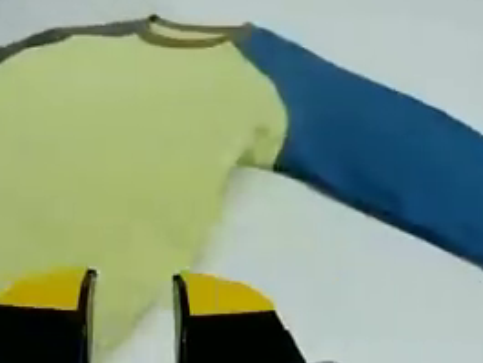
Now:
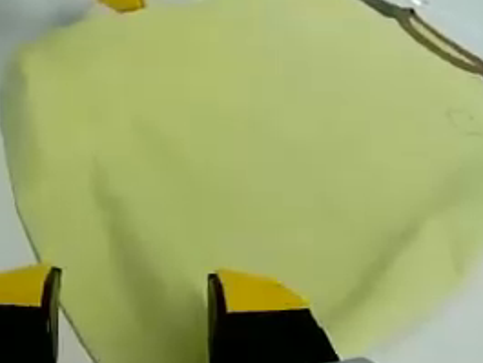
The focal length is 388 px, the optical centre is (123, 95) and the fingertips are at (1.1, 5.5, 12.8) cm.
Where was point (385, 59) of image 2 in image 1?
[131, 74]
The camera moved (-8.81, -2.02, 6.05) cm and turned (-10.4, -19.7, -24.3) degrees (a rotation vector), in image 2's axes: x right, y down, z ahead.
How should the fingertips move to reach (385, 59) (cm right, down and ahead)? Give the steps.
Match in image 1: (131, 74)
Lens distortion: too large to triangulate
Depth ≈ 26.8 cm
Right of the camera ≈ 21.7 cm
Down from the camera ≈ -3.0 cm
Offset = (right, down, depth) − fingertips = (21.7, -3.0, 26.8) − (1.1, 5.5, 12.8) = (20.6, -8.5, 14.0) cm
If I closed now, would that point be between the fingertips? no
